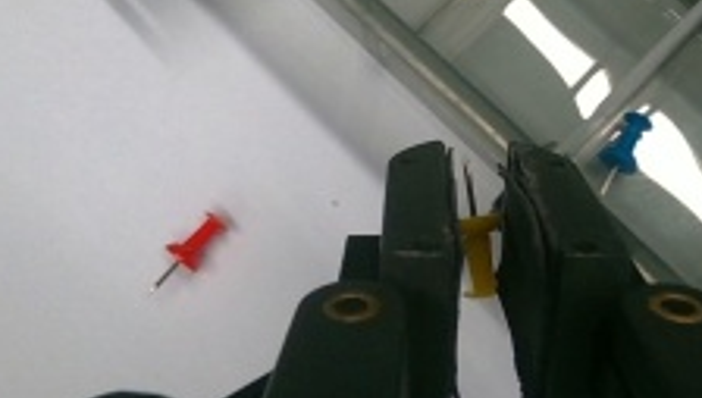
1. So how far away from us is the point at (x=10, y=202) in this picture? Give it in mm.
Estimated at 174 mm.
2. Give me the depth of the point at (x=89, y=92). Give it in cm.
Roughly 17.6 cm.
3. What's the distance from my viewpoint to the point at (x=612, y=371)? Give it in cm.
Approximately 7.0 cm.
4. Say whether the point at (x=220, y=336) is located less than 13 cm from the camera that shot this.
No.
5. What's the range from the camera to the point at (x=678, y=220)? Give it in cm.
15.1 cm, roughly.
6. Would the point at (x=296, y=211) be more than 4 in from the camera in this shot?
Yes.
